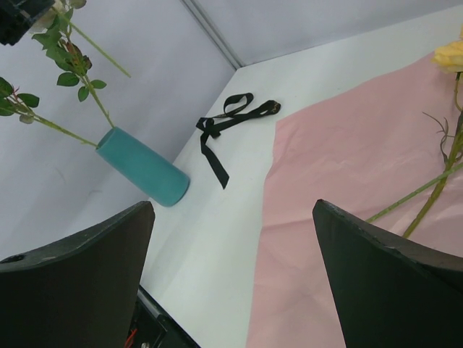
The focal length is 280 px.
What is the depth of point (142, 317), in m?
0.515
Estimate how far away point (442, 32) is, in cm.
48.4
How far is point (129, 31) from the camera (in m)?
0.766
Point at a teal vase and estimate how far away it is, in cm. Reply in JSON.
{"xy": [156, 177], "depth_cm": 64.5}
